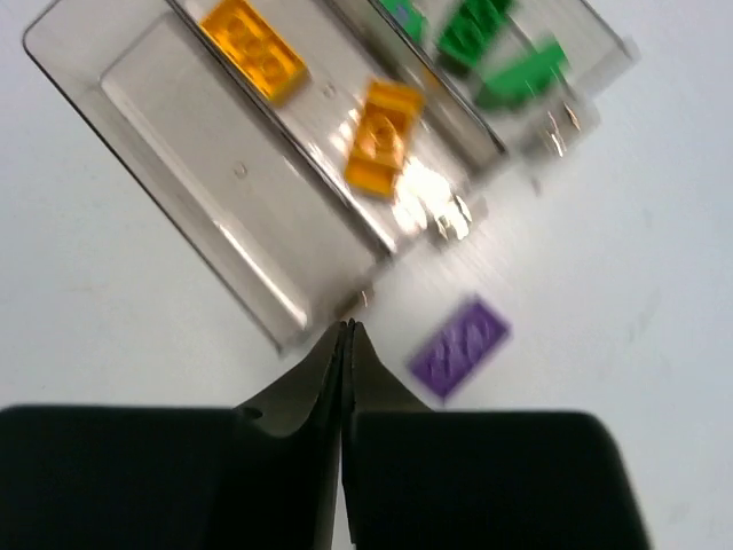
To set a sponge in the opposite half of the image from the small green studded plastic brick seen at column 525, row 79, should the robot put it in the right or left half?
Left.
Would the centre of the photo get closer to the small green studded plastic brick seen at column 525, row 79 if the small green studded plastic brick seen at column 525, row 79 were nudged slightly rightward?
No.
